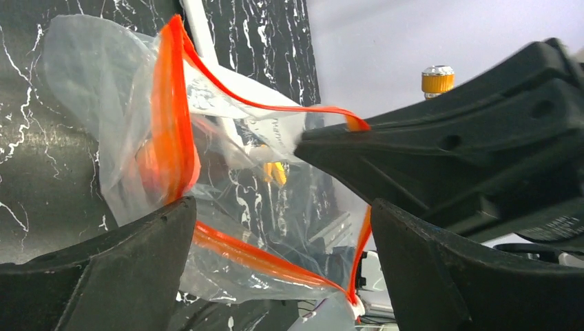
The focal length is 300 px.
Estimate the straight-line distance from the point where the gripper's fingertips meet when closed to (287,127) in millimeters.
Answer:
46

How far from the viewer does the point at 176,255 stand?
124 millimetres

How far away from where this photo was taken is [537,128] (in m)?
0.106

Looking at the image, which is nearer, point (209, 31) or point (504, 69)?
point (504, 69)

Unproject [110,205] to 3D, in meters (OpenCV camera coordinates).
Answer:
(-0.179, 0.038, 0.300)

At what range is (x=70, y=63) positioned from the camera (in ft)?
0.937

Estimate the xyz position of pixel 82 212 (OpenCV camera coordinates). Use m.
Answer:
(-0.200, 0.043, 0.289)

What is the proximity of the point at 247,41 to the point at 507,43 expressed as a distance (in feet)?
1.814

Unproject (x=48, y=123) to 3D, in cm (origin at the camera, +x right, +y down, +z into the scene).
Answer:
(-22.0, -4.2, 27.2)

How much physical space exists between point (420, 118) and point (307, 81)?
0.630 metres

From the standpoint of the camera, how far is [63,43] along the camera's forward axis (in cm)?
28.3

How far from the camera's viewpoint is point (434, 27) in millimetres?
693

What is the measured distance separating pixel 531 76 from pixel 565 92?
0.052 feet

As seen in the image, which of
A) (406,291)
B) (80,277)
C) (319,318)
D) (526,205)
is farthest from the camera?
(319,318)

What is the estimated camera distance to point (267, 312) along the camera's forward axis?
519 mm

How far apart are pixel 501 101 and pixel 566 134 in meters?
0.027

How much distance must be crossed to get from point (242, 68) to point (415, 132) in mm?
439

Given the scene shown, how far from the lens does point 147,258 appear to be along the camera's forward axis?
9.8 cm

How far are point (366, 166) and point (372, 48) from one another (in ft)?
2.315

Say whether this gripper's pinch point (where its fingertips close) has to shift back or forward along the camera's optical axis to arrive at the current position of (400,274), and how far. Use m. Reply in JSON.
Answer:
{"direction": "back", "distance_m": 0.039}

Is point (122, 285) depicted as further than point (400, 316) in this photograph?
No

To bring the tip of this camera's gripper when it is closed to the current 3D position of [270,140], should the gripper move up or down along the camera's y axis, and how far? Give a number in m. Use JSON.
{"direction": "up", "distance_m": 0.034}

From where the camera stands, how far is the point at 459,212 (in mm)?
144

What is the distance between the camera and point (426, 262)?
0.295 feet

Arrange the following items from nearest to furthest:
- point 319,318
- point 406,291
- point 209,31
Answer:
1. point 406,291
2. point 209,31
3. point 319,318

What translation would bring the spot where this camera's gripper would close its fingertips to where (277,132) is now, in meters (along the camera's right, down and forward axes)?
(-0.003, -0.038, 0.024)

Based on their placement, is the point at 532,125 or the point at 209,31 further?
the point at 209,31
